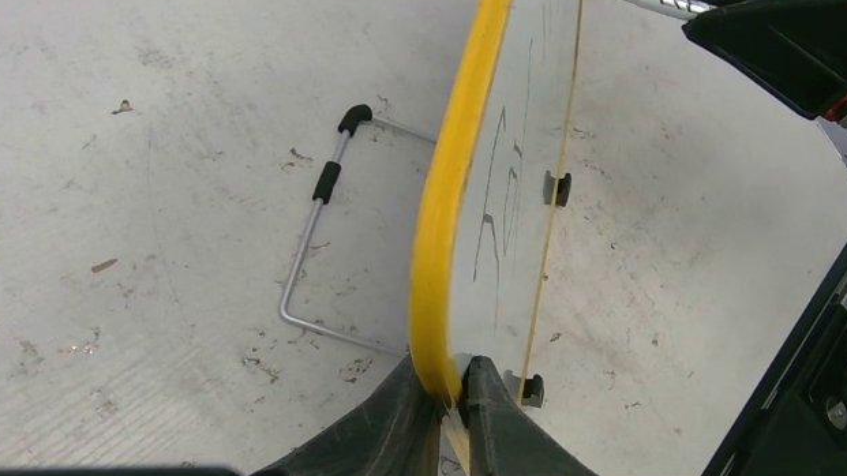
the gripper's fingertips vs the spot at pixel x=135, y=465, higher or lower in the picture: Higher.
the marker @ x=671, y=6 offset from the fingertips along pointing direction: 22.1 cm.
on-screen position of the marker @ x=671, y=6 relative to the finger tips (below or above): Above.
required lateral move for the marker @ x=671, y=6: Right.
